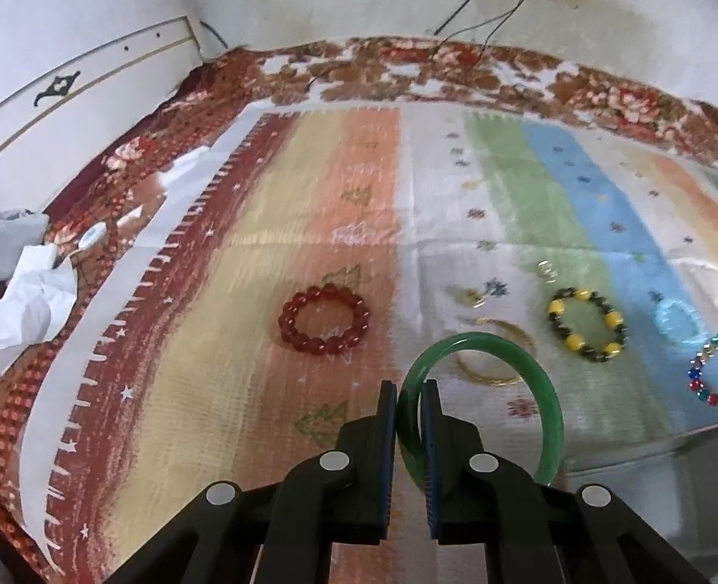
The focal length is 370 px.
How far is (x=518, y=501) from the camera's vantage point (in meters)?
0.060

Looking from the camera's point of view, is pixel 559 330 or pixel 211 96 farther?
pixel 211 96

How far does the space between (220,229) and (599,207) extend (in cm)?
48.0

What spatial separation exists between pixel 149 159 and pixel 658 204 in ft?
2.810

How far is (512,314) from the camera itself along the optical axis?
0.289 meters

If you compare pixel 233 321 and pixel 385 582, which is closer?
pixel 385 582

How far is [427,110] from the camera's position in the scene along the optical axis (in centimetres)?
62.8

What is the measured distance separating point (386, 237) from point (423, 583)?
30.3 cm

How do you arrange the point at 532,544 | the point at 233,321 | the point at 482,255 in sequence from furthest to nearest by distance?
1. the point at 482,255
2. the point at 233,321
3. the point at 532,544

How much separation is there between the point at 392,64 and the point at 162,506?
996 millimetres

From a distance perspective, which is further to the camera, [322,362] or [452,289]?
[452,289]

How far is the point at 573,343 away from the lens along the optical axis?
0.261 metres

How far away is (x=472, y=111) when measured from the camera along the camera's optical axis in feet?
2.070

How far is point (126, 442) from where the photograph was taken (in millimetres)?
209

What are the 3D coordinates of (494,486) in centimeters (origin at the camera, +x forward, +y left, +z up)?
(6.6, -2.8, -4.1)

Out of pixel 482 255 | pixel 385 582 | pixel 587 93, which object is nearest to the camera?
pixel 385 582

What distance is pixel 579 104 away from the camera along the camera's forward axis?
0.732 meters

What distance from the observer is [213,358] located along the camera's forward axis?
0.264 m

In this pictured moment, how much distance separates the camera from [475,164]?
47.5 cm

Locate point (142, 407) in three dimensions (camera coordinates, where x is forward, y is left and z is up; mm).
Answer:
(230, 166, -83)

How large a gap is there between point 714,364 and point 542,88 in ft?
2.738

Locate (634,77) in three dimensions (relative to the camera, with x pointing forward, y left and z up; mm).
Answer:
(792, -878, 739)

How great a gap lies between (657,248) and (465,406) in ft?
1.144
